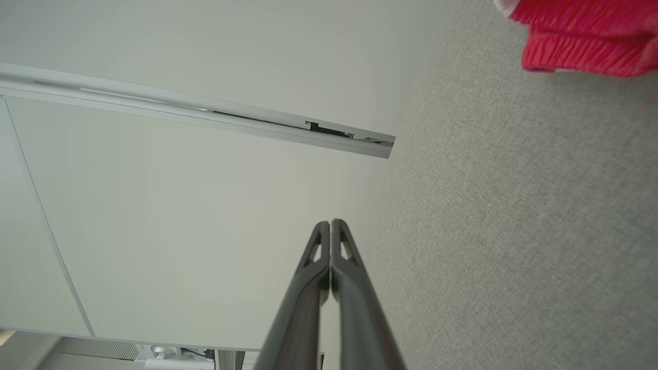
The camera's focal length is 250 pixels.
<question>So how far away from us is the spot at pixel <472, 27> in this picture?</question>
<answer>232 millimeters.</answer>
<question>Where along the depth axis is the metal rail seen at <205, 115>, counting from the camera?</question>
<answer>674 millimeters.</answer>
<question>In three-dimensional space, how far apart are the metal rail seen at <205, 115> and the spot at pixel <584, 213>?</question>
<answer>755 millimeters.</answer>
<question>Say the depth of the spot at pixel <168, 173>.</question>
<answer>742 millimeters.</answer>
